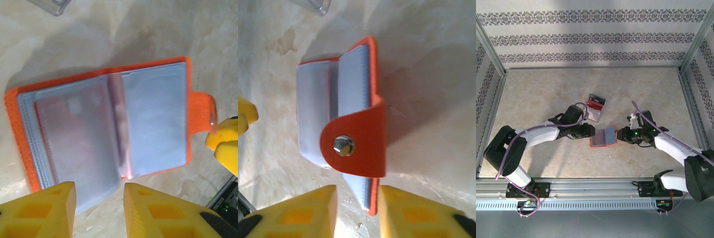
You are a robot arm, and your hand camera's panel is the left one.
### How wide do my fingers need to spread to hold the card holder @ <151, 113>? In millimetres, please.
99 millimetres

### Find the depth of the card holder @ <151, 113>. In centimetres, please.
15.9 centimetres

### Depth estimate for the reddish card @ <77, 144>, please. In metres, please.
0.137 metres

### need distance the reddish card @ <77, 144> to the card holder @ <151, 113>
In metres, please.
0.066 metres

